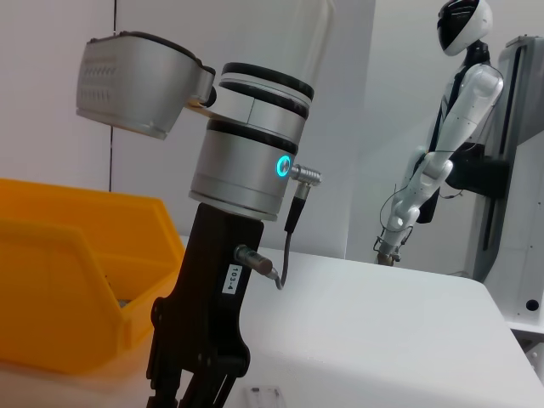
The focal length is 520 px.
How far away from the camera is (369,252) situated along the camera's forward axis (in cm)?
245.1

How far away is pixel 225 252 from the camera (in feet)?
0.872

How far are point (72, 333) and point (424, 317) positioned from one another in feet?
1.233

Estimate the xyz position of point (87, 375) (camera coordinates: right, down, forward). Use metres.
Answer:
(-0.136, 0.128, 0.396)

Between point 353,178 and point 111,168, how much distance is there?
0.397 m

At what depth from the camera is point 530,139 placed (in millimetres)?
1782

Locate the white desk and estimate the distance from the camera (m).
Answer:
[382, 331], 0.531 m

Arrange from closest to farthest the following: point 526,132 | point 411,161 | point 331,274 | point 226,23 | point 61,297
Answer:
point 61,297 → point 331,274 → point 226,23 → point 526,132 → point 411,161

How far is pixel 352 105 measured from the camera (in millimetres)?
768

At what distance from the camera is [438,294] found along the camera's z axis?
0.658 meters

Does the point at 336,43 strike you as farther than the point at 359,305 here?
Yes

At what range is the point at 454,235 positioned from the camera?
2.384 m

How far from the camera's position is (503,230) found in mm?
1861

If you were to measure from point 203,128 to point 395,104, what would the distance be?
1662 millimetres

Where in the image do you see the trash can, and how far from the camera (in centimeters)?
(68,280), 36.3 centimeters

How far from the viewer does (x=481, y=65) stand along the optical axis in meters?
1.794

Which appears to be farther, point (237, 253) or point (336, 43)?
point (336, 43)

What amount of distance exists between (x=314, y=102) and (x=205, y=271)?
550mm

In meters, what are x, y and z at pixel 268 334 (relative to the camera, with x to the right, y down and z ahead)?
(0.002, 0.123, 0.497)
